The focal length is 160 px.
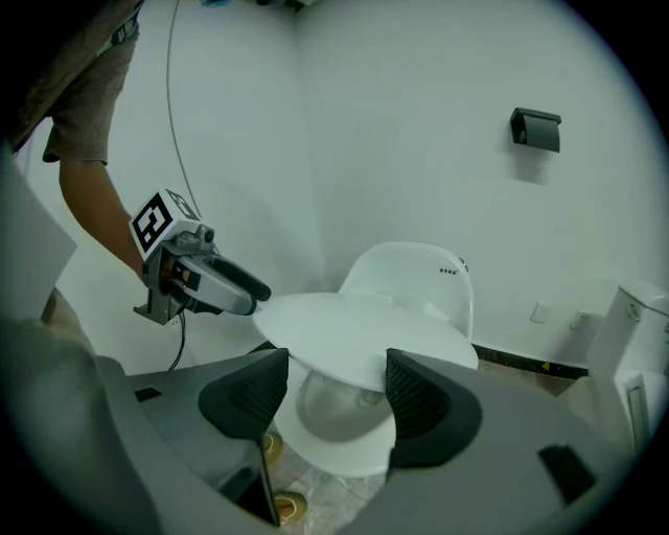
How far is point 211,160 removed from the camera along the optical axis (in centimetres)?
50.6

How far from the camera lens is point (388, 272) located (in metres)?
0.497

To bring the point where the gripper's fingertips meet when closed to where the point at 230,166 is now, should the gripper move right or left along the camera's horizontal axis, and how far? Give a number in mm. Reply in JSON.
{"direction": "left", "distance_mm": 480}

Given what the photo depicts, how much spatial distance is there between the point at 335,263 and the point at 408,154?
766 millimetres

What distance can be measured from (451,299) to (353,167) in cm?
75.4

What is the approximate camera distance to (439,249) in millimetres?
404

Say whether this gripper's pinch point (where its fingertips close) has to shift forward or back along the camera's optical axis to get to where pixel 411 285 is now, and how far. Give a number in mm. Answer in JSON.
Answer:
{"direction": "forward", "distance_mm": 349}

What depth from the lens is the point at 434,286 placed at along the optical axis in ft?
1.338

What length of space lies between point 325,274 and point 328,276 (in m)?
0.032

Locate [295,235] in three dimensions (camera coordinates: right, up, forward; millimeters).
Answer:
(-244, 197, 933)

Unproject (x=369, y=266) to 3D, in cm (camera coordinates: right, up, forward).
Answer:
(11.6, 0.3, 52.9)

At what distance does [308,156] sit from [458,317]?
1127mm

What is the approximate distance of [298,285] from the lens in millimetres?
1012

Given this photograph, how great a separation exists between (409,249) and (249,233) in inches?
28.16

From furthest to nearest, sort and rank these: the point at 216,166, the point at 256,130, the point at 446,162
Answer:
the point at 256,130, the point at 216,166, the point at 446,162

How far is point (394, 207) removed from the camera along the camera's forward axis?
2.278 ft

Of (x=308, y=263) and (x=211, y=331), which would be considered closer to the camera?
(x=211, y=331)

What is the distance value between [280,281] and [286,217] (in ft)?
1.236

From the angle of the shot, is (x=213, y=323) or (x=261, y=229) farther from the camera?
(x=261, y=229)

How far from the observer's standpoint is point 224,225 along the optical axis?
0.616 meters

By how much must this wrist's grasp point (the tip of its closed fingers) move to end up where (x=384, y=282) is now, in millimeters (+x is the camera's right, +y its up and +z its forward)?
(169, 4, 403)

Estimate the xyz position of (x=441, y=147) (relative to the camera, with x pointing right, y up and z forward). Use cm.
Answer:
(42.3, 47.9, 46.6)

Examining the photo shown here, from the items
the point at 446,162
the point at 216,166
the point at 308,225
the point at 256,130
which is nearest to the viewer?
the point at 446,162

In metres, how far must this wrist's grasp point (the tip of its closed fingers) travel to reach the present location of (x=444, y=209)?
0.707

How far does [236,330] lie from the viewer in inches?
26.96

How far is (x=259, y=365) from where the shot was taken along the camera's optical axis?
2.67 inches

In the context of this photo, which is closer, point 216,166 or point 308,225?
point 216,166
